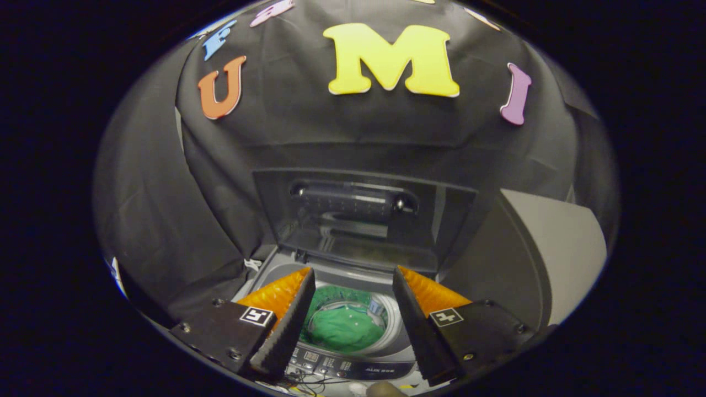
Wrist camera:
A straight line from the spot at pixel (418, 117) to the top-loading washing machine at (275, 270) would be twenty-two inches long.
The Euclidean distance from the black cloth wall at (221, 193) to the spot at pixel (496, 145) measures forty-six inches.
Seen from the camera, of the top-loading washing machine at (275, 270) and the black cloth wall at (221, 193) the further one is the black cloth wall.
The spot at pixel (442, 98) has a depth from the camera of fourteen inches.
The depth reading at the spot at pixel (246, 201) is twenty-nine inches.
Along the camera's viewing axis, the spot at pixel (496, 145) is sixteen inches out.
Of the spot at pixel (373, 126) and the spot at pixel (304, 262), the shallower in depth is the spot at pixel (304, 262).
